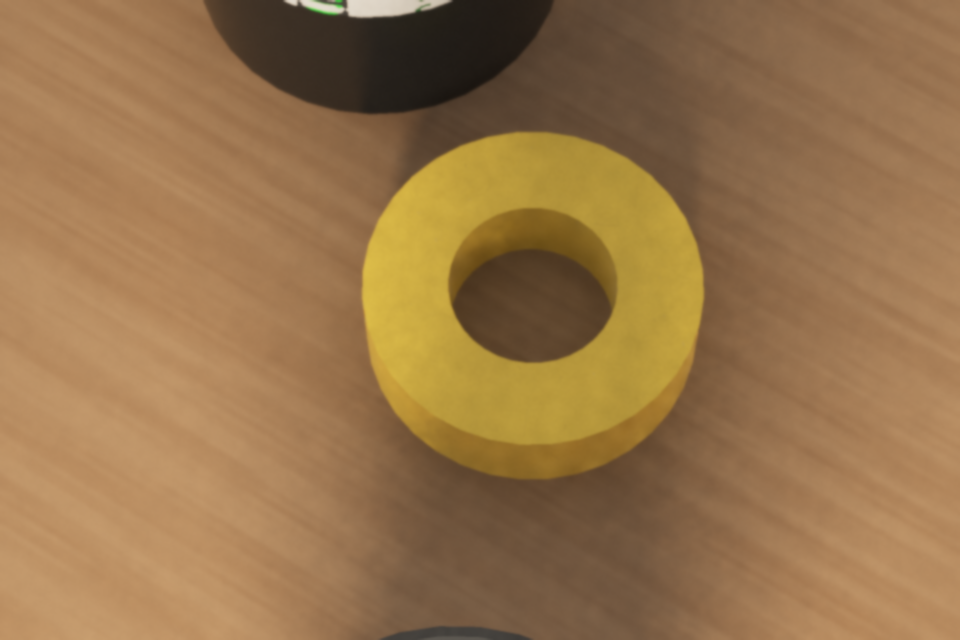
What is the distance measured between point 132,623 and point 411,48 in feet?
0.399

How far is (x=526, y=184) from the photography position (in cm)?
51.0

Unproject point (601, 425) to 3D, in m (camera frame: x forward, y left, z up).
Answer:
(0.491, -0.022, -0.019)

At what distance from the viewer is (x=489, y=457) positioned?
0.499 metres

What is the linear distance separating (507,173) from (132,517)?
97mm

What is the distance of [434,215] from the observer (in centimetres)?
50.8

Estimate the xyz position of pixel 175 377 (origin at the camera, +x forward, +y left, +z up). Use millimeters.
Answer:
(515, 59, -11)

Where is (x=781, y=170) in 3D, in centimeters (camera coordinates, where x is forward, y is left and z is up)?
(53.2, -6.0, 3.0)

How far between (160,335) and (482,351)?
67mm

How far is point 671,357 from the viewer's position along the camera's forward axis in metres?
0.496

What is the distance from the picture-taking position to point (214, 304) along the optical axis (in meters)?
0.521

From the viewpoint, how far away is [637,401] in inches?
19.39

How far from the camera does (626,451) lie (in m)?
0.509

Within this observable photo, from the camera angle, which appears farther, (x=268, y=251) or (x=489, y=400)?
(x=268, y=251)

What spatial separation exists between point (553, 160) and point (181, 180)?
76 mm

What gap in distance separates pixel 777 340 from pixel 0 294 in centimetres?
15.2

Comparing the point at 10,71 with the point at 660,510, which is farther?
the point at 10,71

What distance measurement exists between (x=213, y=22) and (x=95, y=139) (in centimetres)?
3.4

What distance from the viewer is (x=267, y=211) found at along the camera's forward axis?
1.736ft

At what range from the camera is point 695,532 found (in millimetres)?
503
